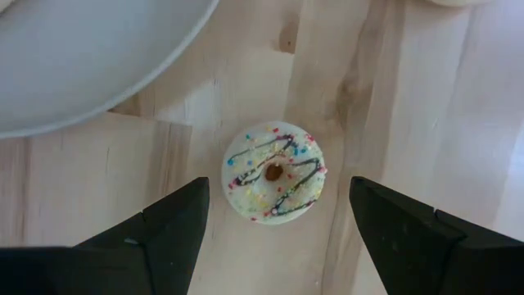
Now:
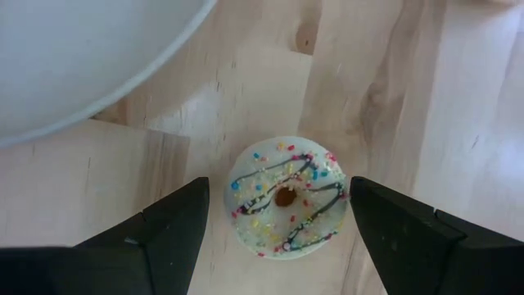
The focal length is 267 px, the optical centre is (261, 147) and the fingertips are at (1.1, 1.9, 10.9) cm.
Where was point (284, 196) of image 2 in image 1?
[272, 172]
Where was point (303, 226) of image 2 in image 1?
[288, 195]
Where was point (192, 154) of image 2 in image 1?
[194, 139]
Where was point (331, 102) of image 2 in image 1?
[310, 92]
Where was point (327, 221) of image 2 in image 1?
[307, 190]
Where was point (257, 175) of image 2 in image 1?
[248, 153]
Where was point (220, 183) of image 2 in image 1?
[218, 161]
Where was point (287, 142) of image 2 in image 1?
[273, 125]
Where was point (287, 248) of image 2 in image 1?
[275, 213]
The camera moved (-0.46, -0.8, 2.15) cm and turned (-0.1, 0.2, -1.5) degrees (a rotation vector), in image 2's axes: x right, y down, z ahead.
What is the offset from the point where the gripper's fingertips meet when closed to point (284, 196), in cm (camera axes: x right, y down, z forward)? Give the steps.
In image 1: (272, 172)
Lens distortion: small
With the camera's turn undone = (272, 172) rotated by (0.1, -0.2, 1.5) degrees = (270, 172)
Parallax in y = 172 - 196 = -24 px
Pixels from centre = 172 - 147 = 25 px
Depth = (focal length * move down - pixels from centre * move ahead) / parallax = (267 * (-0.8) - 25 * 2.15) / (-24) = (-213.6 - 53.75) / (-24) = -267.35 / (-24) = 11.1 cm
Right of the camera = (x - centre x) * depth / focal length = (284 - 261) * 11.1 / 267 = 1.0 cm
Down from the camera = (y - centre y) * depth / focal length = (196 - 147) * 11.1 / 267 = 2.0 cm
From the fingertips = (right, down, depth) - fingertips = (1.0, 2.0, 11.1) - (1.1, 1.9, 10.9) = (-0.1, 0.1, 0.2) cm
If I closed now, would that point be between the fingertips? yes
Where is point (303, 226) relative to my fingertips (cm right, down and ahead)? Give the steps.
In image 1: (288, 195)
Lens distortion: small
With the camera's turn undone = (288, 195) rotated by (0.1, -0.2, 1.5) degrees = (286, 195)
Parallax in y = 195 - 226 = -31 px
Pixels from centre = 195 - 147 = 48 px
Depth = (focal length * move down - pixels from centre * move ahead) / parallax = (267 * (-0.8) - 48 * 2.15) / (-31) = (-213.6 - 103.2) / (-31) = -316.8 / (-31) = 10.2 cm
Right of the camera = (x - centre x) * depth / focal length = (303 - 261) * 10.2 / 267 = 1.6 cm
Down from the camera = (y - centre y) * depth / focal length = (226 - 147) * 10.2 / 267 = 3.0 cm
From the fingertips = (right, down, depth) - fingertips = (1.6, 3.0, 10.2) - (1.1, 1.9, 10.9) = (0.5, 1.1, -0.7) cm
If I closed now, would that point be between the fingertips? yes
